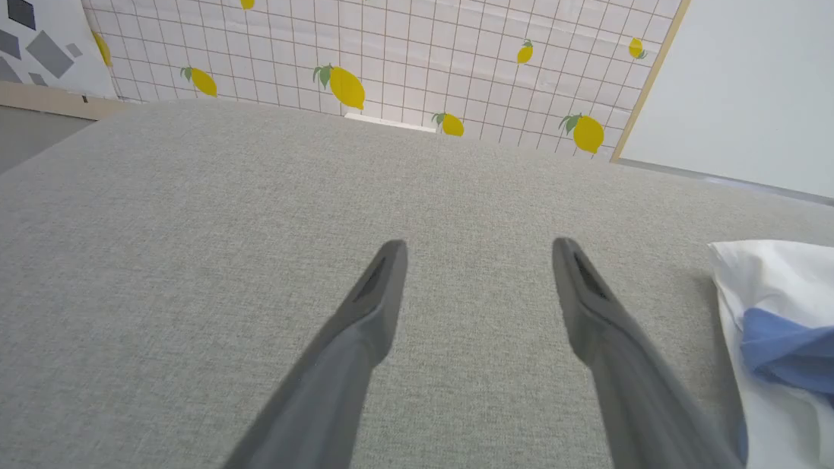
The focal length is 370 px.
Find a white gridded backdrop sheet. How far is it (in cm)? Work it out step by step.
Position in the image: (436, 40)
Edge pixels: (112, 60), (654, 60)
Span in the image = 654 - 112 = 542 px
Physical span ≈ 125.8 cm
Distance from the camera = focal length · physical span / span in the image = 370 · 125.8 / 542 = 85.9 cm
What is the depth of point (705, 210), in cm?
37.4
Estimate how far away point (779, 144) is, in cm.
110.6
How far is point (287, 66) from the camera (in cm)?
85.9
